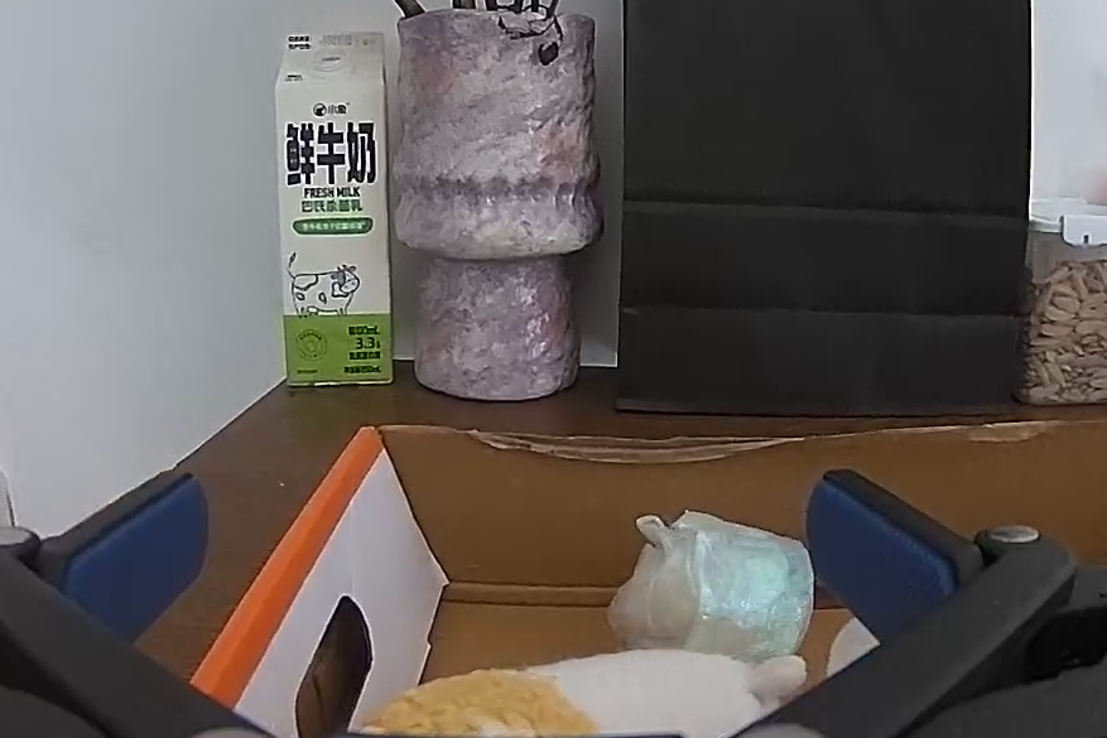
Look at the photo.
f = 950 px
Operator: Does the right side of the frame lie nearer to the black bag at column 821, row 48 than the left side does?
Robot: yes
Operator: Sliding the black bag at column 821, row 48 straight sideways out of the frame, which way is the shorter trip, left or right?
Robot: right
